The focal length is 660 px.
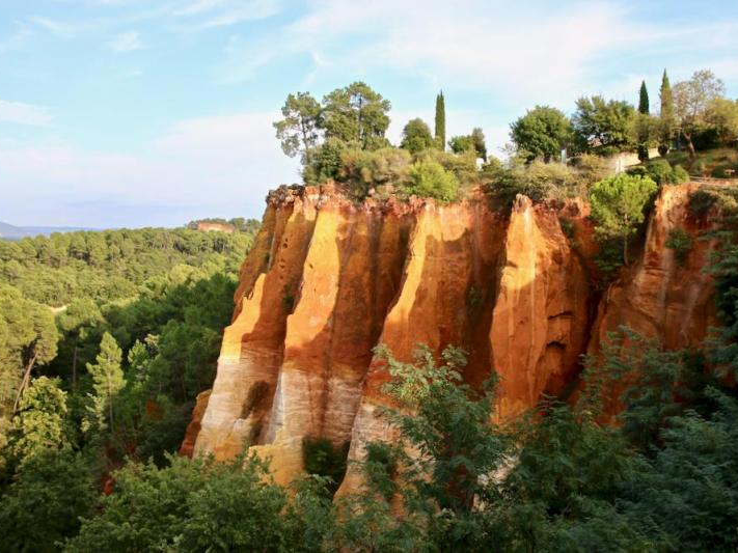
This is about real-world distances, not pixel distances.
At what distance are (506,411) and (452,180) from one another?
984 cm

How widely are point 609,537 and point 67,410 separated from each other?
124 feet

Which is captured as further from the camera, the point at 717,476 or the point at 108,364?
the point at 108,364

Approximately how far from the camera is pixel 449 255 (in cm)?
2048

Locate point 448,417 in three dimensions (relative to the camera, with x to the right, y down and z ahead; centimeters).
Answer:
(136, 240, 1113)

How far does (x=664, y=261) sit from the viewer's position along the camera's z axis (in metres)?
17.0

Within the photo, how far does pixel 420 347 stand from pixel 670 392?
19.3 feet

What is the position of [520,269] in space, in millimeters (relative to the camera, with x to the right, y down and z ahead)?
(4180, -201, 18042)

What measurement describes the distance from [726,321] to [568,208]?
6066mm

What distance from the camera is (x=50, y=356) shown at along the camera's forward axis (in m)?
46.9

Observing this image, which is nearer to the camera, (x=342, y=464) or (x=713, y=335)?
(x=713, y=335)

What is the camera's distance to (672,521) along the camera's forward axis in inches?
372

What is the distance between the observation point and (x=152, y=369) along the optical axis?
3632cm

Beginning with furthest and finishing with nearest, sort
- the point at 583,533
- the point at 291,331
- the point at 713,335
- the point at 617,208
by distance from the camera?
the point at 291,331, the point at 617,208, the point at 713,335, the point at 583,533

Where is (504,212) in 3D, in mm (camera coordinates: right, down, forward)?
(4375, -2070, 21055)

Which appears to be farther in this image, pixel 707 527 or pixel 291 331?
pixel 291 331

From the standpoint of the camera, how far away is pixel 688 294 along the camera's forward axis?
54.1ft

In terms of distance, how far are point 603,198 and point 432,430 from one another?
10.2 meters

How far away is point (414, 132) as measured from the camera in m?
36.2

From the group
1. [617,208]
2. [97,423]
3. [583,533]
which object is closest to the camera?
[583,533]

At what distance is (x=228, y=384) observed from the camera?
24.4m

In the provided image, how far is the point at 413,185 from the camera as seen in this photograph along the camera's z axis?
969 inches

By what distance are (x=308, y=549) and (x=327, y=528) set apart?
1.81 meters
